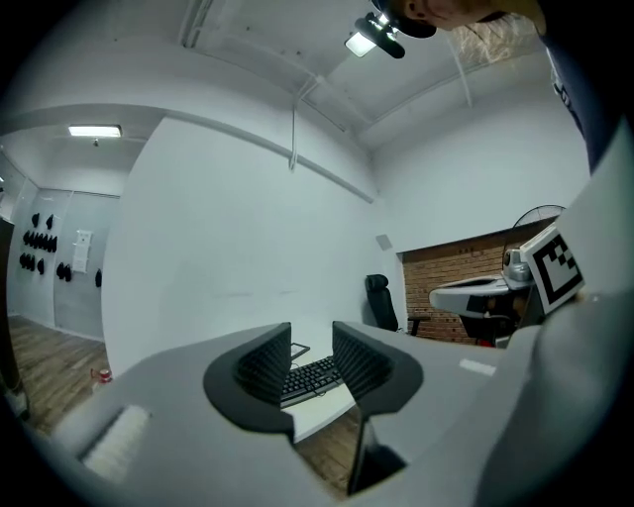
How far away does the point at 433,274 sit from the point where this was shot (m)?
The depth is 1.534 m.

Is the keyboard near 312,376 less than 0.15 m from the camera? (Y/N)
N

